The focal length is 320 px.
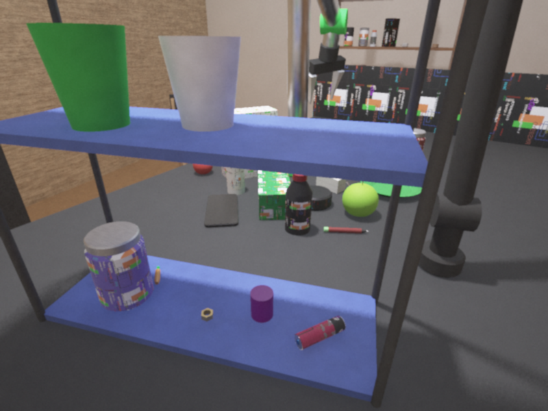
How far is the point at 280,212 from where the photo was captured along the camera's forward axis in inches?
28.99

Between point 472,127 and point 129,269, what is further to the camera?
point 472,127

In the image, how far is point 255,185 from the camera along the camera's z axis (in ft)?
3.017

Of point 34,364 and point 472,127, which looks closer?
point 34,364

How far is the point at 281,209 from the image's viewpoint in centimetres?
73.3

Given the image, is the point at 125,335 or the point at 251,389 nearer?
the point at 251,389

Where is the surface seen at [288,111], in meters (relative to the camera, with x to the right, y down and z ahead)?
(0.042, -0.269, 0.916)

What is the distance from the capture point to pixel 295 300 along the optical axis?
0.501 metres

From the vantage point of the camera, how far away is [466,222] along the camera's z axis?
521 millimetres

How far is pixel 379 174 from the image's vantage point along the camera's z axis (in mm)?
251

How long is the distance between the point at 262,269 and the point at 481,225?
0.520m

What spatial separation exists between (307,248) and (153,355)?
33.5 centimetres

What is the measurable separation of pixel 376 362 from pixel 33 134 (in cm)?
47.1

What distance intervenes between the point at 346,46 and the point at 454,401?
2384 millimetres

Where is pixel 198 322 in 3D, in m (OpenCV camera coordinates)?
(-0.107, 0.168, 0.459)

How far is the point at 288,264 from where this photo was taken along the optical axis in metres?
0.598

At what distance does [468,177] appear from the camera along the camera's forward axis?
0.506m
